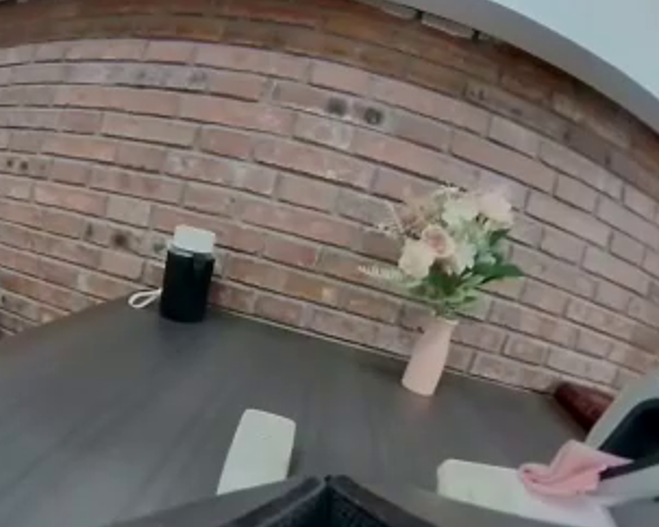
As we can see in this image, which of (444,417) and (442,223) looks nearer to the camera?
(442,223)

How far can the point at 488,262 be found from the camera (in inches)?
18.29

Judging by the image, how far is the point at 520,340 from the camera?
2.108 feet

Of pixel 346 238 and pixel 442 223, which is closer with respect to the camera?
pixel 442 223

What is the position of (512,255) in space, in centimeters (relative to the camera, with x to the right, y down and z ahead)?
(37.4, -2.3, 63.0)

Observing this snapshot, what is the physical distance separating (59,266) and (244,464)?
0.738 m

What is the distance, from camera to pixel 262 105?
61.5cm

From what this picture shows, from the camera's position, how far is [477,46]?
595mm

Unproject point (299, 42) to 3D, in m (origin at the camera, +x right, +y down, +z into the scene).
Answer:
(-0.057, -0.442, 0.602)

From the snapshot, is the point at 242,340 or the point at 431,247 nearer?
the point at 431,247

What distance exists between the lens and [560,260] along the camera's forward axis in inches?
24.75

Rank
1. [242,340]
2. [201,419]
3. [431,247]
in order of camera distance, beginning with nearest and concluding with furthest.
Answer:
1. [201,419]
2. [431,247]
3. [242,340]

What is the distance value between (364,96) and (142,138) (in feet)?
1.498

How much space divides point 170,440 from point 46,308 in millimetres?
690

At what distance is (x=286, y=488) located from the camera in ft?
0.284

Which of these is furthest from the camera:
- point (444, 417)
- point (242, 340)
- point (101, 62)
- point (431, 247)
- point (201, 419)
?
point (101, 62)

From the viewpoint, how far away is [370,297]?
64.1 centimetres

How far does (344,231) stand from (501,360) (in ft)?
1.427

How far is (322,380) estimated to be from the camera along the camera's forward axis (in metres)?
0.457

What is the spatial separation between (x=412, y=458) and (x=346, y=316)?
0.351 meters

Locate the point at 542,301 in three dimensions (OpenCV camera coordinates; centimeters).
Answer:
(45.9, 7.1, 63.5)

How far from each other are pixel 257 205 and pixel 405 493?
59.8 cm

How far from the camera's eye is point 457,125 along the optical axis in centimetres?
61.2
